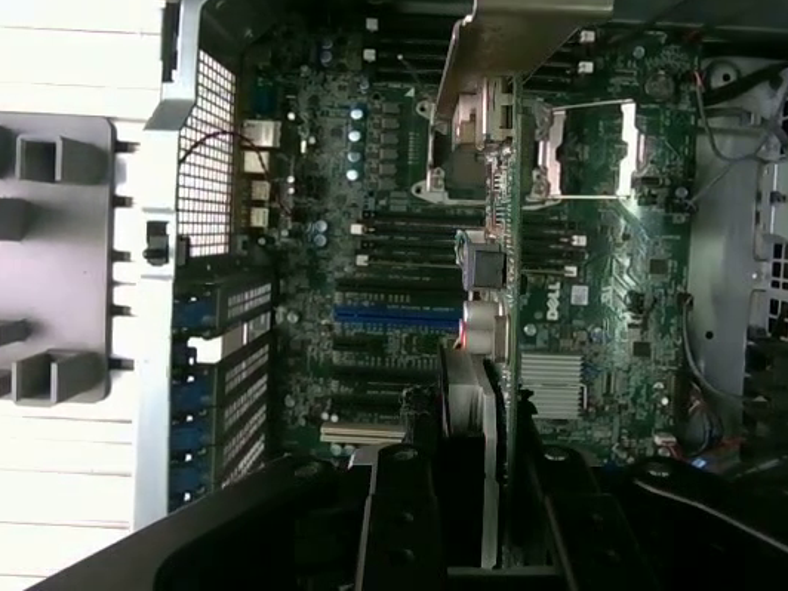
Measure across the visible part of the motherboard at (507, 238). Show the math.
Real size ≈ 30.1 cm
Edge pixels: (249, 236), (688, 241)
Apparent size = sqrt((688 - 249)^2 + (241 - 236)^2) = 439 px
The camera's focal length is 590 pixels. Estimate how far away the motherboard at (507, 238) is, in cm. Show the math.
Distance from the camera = focal length * real size / apparent size = 590 * 30.1 / 439 = 40.5 cm
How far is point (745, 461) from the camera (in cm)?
34.8
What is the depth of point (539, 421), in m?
0.404
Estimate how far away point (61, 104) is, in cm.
42.1
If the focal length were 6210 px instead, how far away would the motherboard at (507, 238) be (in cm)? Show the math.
Distance from the camera = focal length * real size / apparent size = 6210 * 30.1 / 439 = 425.8 cm
